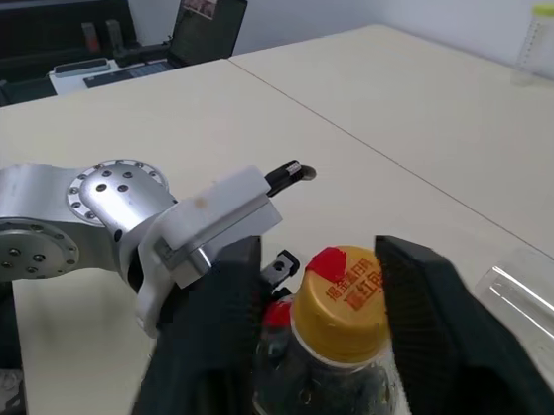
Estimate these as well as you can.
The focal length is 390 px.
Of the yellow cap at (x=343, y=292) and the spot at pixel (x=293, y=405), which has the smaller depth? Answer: The yellow cap at (x=343, y=292)
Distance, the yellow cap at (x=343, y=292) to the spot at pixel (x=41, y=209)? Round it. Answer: About 18 centimetres
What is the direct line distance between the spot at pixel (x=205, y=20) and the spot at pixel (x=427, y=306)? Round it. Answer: About 105 centimetres
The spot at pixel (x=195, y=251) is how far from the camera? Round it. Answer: About 14 centimetres
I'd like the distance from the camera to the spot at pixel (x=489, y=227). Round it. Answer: About 37 centimetres
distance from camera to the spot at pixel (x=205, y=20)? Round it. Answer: About 98 centimetres
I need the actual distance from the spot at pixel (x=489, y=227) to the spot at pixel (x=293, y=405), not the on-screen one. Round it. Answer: About 31 centimetres
